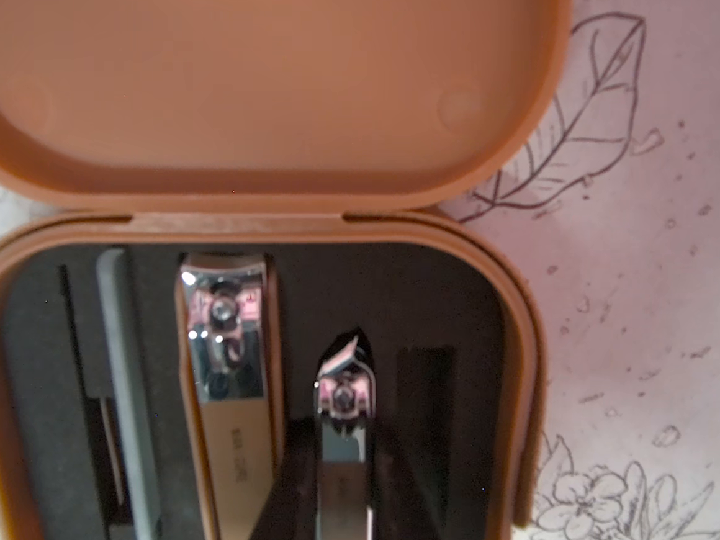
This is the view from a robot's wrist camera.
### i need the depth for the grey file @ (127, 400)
0.082 m

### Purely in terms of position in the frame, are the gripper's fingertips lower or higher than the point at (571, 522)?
Higher

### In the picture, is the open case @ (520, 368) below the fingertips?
No

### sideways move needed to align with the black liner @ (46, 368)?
Left by 0.059 m

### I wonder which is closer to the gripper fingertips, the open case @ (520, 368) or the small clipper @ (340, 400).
The small clipper

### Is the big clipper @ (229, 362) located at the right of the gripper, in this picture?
No

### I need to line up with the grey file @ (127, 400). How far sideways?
Left by 0.043 m

